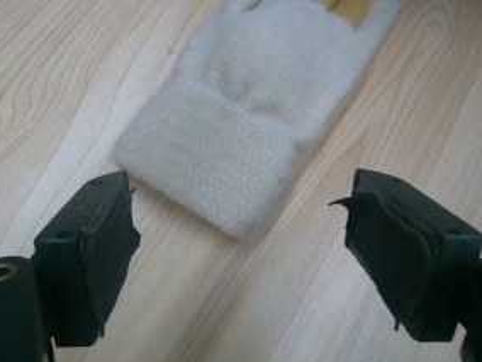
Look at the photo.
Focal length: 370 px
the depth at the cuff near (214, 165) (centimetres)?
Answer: 16.2 centimetres
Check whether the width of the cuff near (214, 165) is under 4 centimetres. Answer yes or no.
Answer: no
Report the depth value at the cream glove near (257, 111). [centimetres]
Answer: 17.3 centimetres
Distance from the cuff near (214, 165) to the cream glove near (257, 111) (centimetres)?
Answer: 3.5 centimetres
